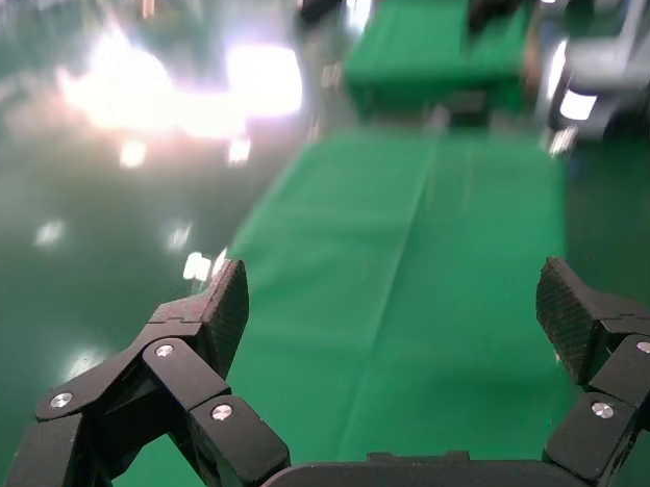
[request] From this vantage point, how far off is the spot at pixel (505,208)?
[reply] 736 millimetres
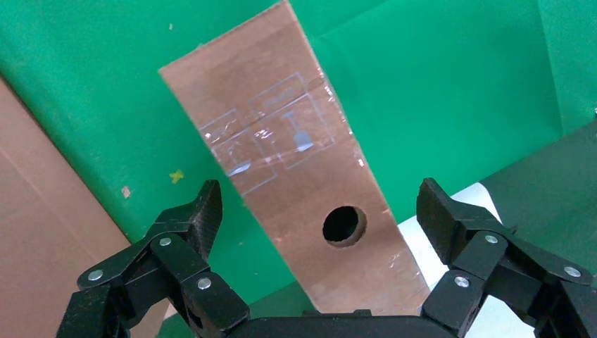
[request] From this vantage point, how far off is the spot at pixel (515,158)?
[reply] 424 millimetres
